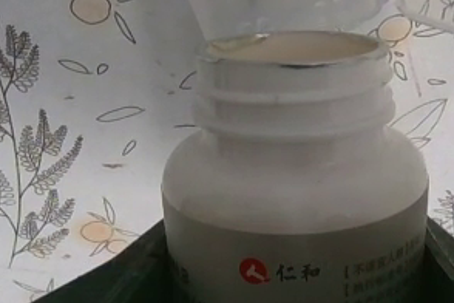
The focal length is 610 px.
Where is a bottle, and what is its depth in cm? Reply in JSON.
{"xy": [294, 197], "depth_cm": 9.5}
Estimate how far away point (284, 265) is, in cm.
9.6
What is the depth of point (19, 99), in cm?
15.9
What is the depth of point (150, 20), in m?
0.15
